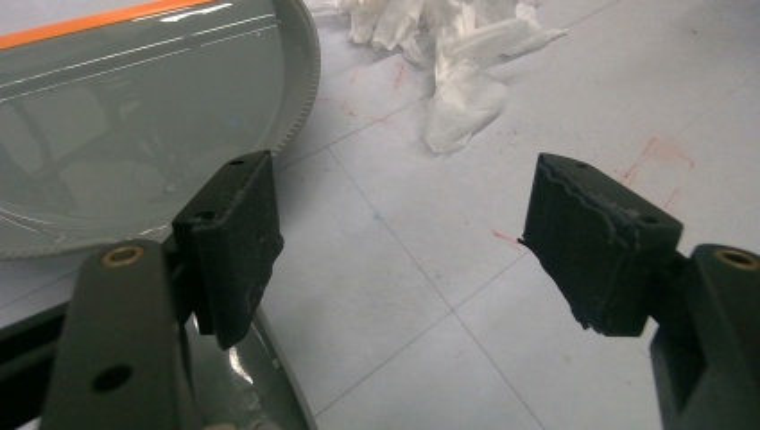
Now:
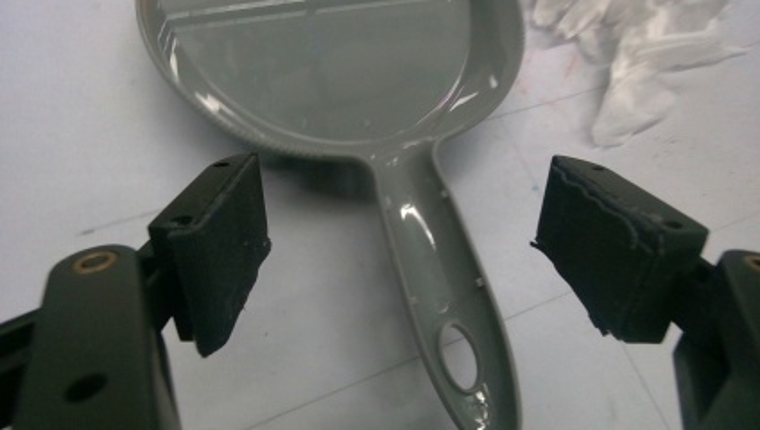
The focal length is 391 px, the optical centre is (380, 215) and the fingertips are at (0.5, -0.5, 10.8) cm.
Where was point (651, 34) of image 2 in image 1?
[461, 31]
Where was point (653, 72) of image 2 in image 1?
[475, 68]
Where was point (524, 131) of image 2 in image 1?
[356, 156]
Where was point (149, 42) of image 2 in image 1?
out of view
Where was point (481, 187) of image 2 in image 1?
[314, 230]
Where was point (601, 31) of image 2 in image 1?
[422, 36]
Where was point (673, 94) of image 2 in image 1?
[502, 85]
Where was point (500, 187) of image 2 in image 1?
[337, 224]
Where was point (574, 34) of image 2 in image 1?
[395, 45]
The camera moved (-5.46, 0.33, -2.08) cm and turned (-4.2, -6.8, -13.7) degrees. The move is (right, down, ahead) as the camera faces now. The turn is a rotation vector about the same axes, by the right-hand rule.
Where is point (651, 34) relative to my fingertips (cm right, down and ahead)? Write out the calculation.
Match in image 1: (461, 31)
Lens distortion: small
With the camera's turn undone = (461, 31) rotated by (4.2, 6.8, 13.7) degrees = (563, 19)
Parallax in x = 563 - 651 = -88 px
Pixels from centre = 563 - 380 = 183 px
Depth = (focal length · move right - pixels from centre · move ahead) / parallax = (391 · (-5.46) - 183 · (-2.08)) / (-88) = (-2134.86 - (-380.64)) / (-88) = -1754.22 / (-88) = 19.9 cm
Right of the camera ≈ 14.0 cm
Down from the camera ≈ -9.3 cm
Offset = (right, down, depth) - fingertips = (14.0, -9.3, 19.9) - (0.5, -0.5, 10.8) = (13.5, -8.8, 9.1) cm
Would the fingertips close on that exact spot? no
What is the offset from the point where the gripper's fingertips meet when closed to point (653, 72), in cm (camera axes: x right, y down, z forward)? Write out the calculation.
Match in image 1: (475, 68)
Lens distortion: small
With the camera's turn undone = (475, 68) rotated by (4.2, 6.8, 13.7) degrees = (568, 62)
Parallax in x = 568 - 653 = -85 px
Pixels from centre = 568 - 380 = 188 px
Depth = (focal length · move right - pixels from centre · move ahead) / parallax = (391 · (-5.46) - 188 · (-2.08)) / (-85) = (-2134.86 - (-391.04)) / (-85) = -1743.82 / (-85) = 20.5 cm
Right of the camera ≈ 14.5 cm
Down from the camera ≈ -7.6 cm
Offset = (right, down, depth) - fingertips = (14.5, -7.6, 20.5) - (0.5, -0.5, 10.8) = (14.0, -7.1, 9.7) cm
Would the fingertips close on that exact spot? no
